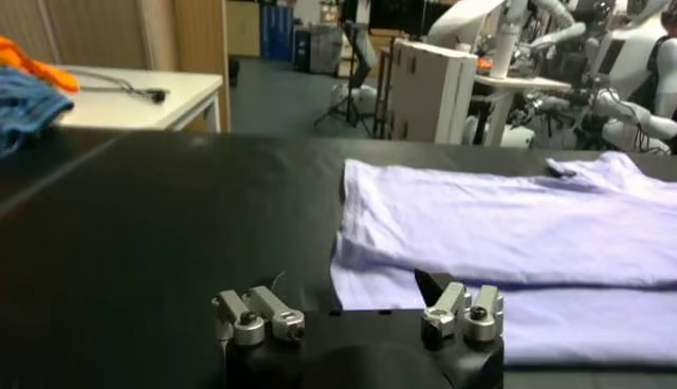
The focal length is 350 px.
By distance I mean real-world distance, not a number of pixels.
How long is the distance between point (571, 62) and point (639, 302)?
472.9 centimetres

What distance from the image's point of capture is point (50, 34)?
1625 mm

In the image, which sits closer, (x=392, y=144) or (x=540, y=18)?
(x=392, y=144)

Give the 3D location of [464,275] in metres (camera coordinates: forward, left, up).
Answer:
(0.294, -0.107, -0.067)

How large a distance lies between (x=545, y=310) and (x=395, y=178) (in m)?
0.24

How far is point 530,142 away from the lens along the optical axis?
2799 millimetres

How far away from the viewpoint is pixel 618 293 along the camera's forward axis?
288mm

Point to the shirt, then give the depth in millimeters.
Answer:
(508, 222), 386 millimeters

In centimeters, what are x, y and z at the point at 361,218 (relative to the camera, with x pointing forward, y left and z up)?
(35.9, -2.3, -2.3)

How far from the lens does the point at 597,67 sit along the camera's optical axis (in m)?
1.80

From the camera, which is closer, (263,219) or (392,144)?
(263,219)

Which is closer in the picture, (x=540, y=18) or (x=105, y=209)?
(x=105, y=209)

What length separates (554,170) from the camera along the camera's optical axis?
531 millimetres

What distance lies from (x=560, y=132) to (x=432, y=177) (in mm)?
3868

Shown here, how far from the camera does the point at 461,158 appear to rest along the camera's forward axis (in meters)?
0.56

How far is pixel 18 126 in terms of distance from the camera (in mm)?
464

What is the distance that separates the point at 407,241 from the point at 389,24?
6.539ft

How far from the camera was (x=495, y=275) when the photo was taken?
0.965 feet
